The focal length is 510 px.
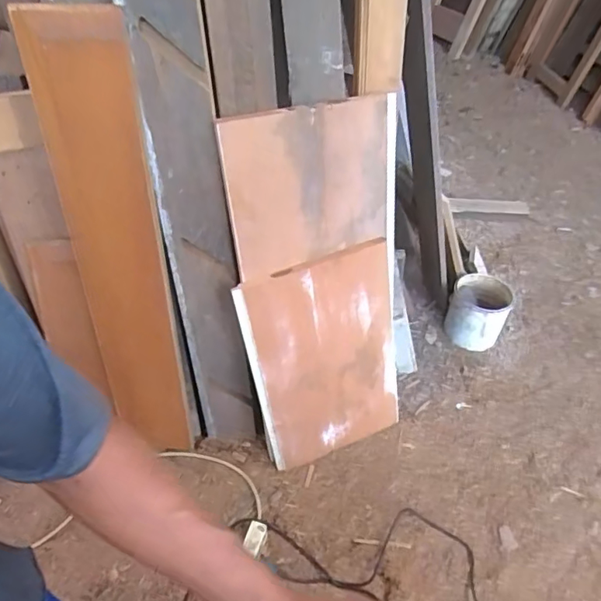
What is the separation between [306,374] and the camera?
1203 millimetres

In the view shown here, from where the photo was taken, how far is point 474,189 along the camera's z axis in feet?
7.504

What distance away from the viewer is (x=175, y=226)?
39.89 inches

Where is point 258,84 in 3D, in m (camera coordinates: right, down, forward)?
(-0.072, -0.376, 0.895)

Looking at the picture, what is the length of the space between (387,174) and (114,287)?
617 millimetres

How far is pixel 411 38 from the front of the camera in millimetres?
1095

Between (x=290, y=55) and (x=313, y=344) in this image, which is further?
(x=313, y=344)

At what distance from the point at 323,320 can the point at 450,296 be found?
0.623m

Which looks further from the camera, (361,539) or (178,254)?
(361,539)

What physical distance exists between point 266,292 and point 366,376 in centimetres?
37.9

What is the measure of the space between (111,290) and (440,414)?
0.942 m

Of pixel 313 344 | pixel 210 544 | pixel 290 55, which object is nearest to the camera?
pixel 210 544

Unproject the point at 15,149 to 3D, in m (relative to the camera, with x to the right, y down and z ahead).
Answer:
(-0.580, -0.308, 1.048)

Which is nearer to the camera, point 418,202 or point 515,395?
point 515,395

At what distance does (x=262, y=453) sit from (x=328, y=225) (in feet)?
2.153

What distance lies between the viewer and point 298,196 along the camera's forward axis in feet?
3.294

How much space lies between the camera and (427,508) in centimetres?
127.8

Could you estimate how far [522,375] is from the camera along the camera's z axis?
1.541 m

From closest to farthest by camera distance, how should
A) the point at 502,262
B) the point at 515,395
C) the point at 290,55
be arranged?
the point at 290,55
the point at 515,395
the point at 502,262

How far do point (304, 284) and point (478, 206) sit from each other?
4.052 ft

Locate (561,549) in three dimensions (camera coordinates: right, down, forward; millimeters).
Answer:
(616, 586, 1212)

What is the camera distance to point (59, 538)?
1199 millimetres

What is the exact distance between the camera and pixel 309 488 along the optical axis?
1.311m
